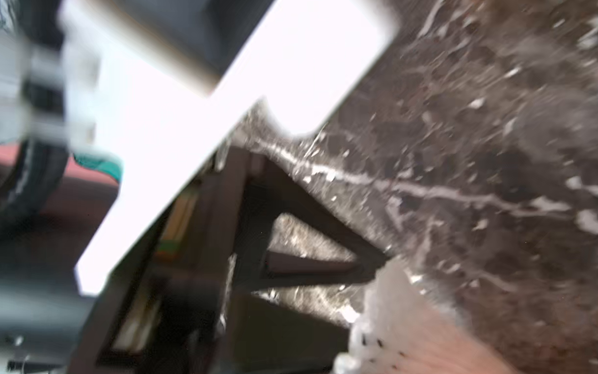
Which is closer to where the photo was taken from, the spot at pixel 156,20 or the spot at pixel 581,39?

The spot at pixel 156,20

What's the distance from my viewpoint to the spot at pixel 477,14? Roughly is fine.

About 18 cm

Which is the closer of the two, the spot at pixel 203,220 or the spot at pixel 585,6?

The spot at pixel 203,220

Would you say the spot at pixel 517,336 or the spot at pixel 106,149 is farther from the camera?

The spot at pixel 517,336

